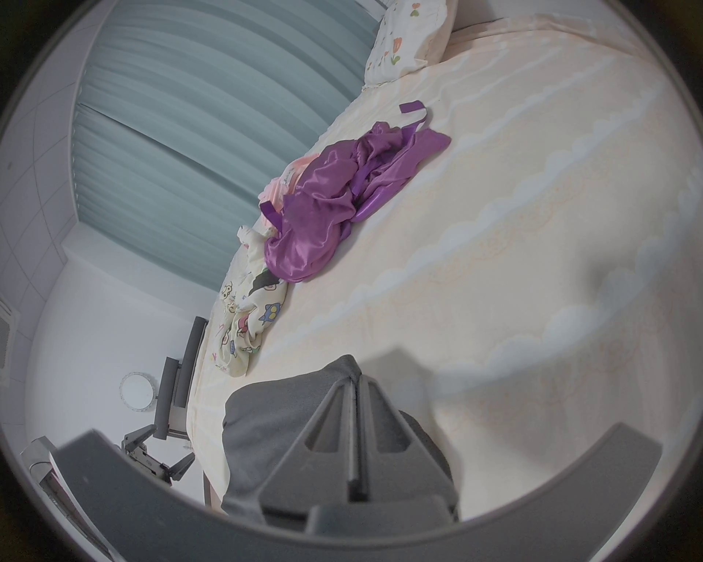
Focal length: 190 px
Query: How far from the camera would you say pixel (490, 306) is?
A: 8 cm
B: 2 cm
C: 4 cm
Result: A
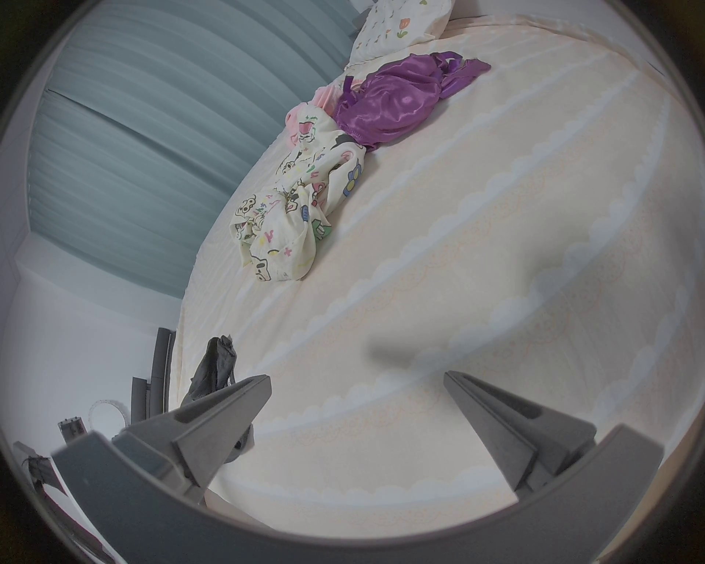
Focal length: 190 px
Query: How far from the camera would you say pixel (477, 125) is?
A: 14 cm
B: 29 cm
Result: A
